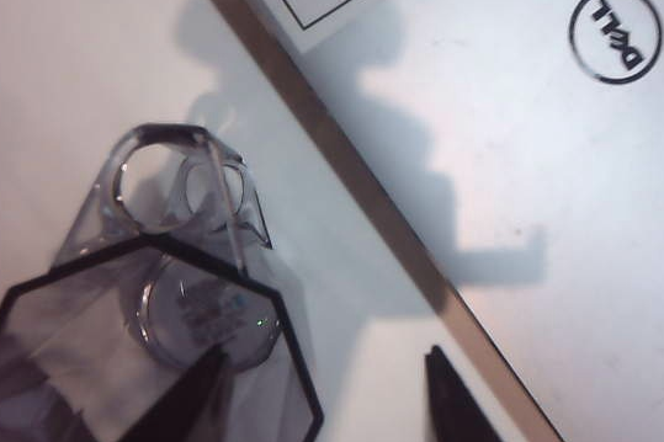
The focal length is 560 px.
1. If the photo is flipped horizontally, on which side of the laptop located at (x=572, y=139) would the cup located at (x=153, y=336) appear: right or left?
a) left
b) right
b
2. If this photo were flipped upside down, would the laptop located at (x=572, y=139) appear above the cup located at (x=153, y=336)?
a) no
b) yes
a
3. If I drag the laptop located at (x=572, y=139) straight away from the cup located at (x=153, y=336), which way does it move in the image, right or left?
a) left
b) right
b
